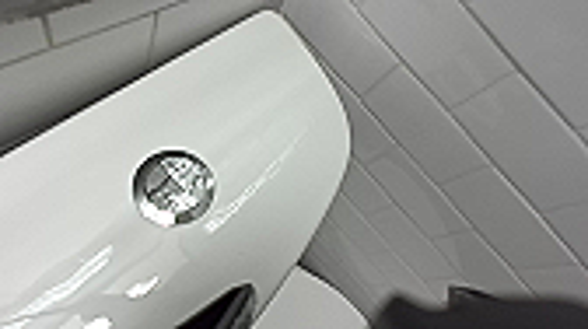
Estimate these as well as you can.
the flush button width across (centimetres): 5
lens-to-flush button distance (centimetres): 24
